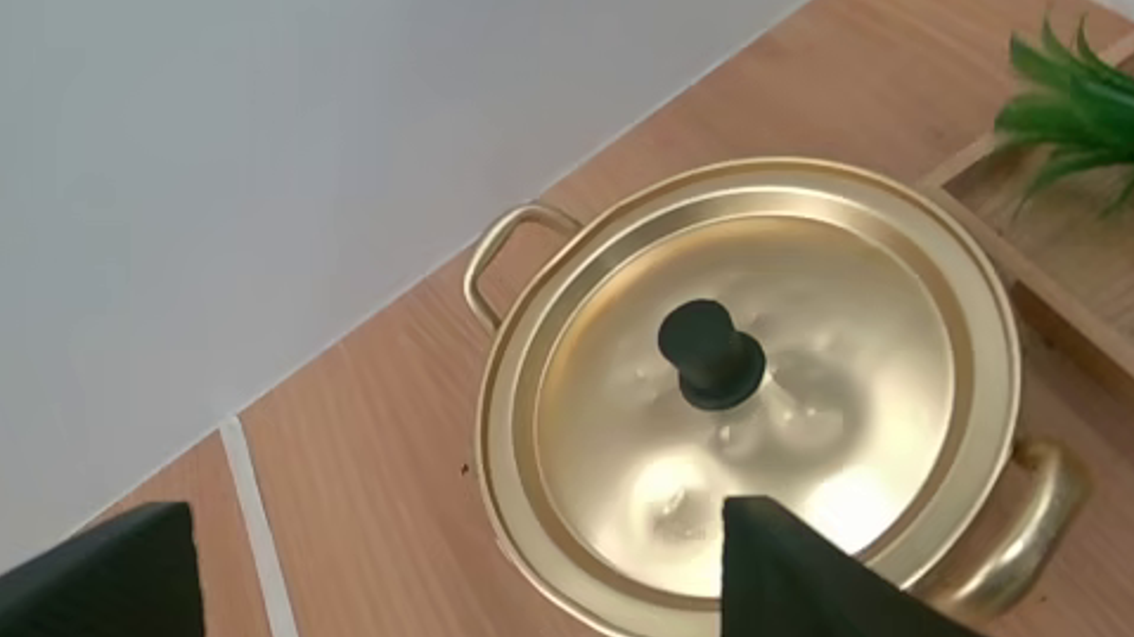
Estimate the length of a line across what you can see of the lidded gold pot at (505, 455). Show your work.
Real size ≈ 16.8 cm
Edge pixels: (483, 492), (1009, 304)
Size in pixels = √((1009 − 483)² + (492 − 304)²) = 559 px
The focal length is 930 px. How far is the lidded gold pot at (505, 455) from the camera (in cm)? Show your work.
Depth = focal length × real size ÷ size in pixels = 930 × 16.8 ÷ 559 = 27.9 cm
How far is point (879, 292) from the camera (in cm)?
28.1
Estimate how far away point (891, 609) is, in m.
0.080
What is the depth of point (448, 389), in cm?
43.3
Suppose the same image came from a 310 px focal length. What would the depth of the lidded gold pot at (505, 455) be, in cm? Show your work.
Depth = focal length × real size ÷ size in pixels = 310 × 16.8 ÷ 559 = 9.3 cm
